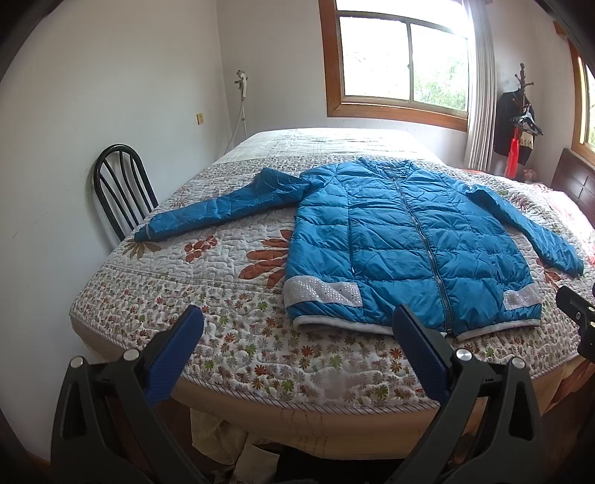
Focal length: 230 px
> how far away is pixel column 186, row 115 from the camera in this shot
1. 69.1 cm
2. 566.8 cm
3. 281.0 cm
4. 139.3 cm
4
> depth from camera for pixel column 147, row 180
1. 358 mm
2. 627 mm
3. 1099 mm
3
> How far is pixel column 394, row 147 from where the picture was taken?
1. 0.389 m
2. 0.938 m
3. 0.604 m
2
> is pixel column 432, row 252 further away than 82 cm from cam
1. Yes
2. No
2
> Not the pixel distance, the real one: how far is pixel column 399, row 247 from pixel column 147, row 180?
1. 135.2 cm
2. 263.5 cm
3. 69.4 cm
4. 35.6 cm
1
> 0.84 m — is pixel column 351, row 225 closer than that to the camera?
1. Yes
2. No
1
